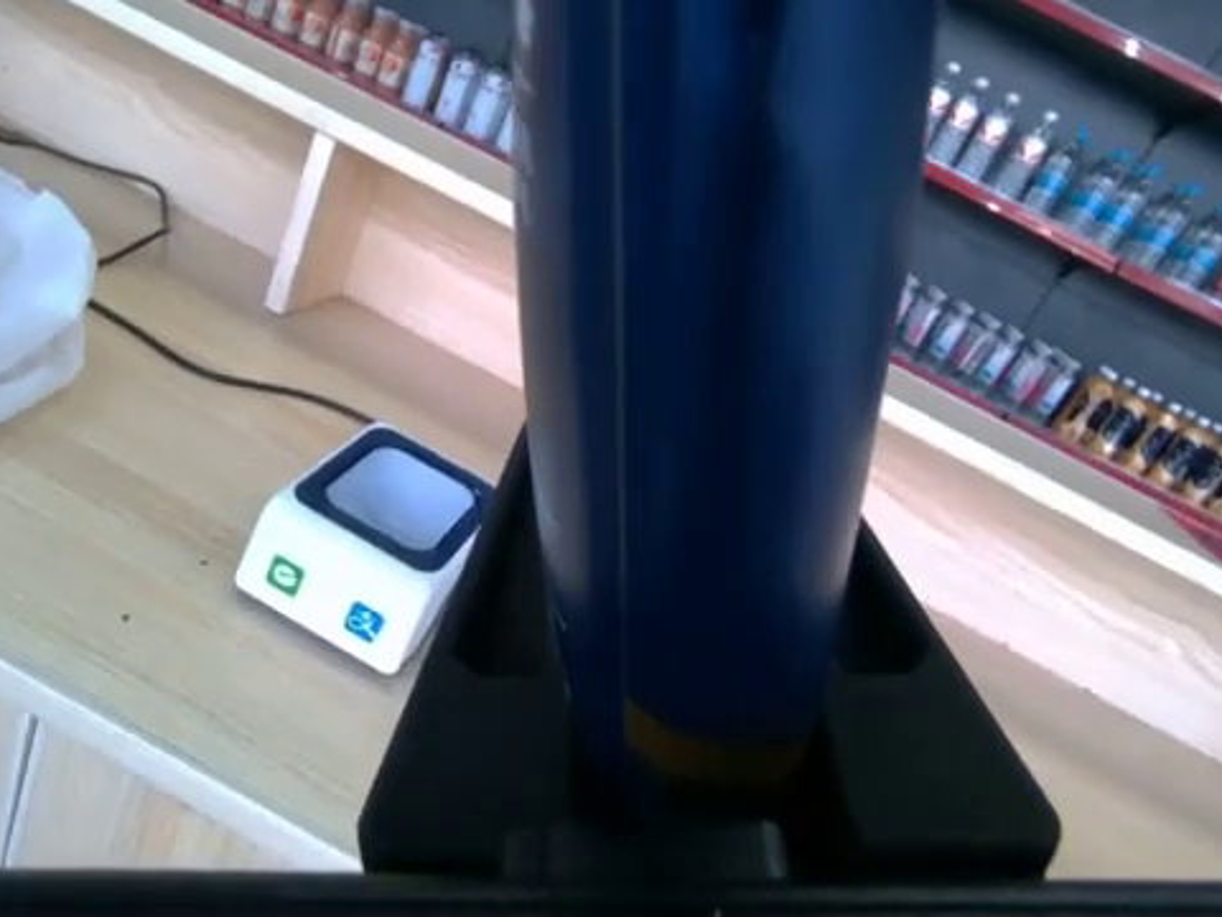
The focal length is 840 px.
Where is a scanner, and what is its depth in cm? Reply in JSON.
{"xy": [370, 541], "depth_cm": 39.2}
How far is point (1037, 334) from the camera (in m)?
2.176
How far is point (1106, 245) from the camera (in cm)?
193.7
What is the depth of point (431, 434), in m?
0.628
